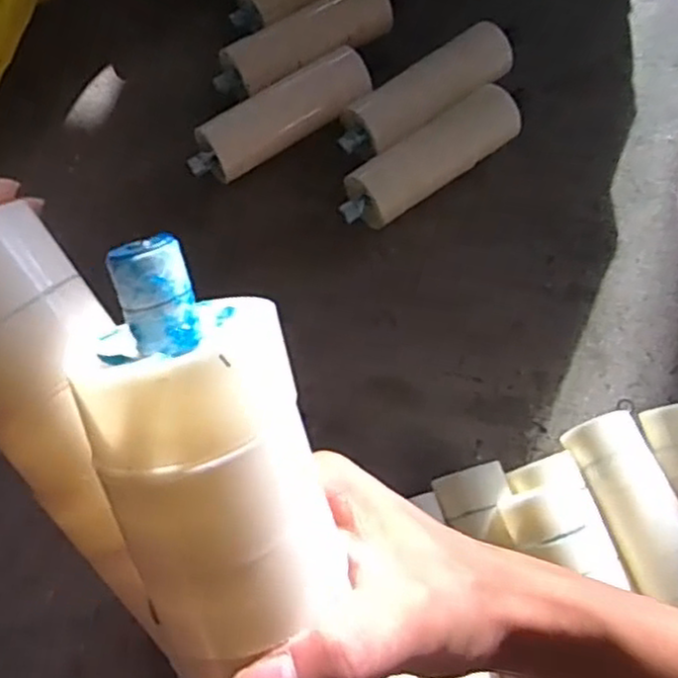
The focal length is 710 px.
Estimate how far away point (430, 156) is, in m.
0.677
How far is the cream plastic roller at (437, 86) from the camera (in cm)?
71.0
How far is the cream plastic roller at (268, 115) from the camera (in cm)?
70.5
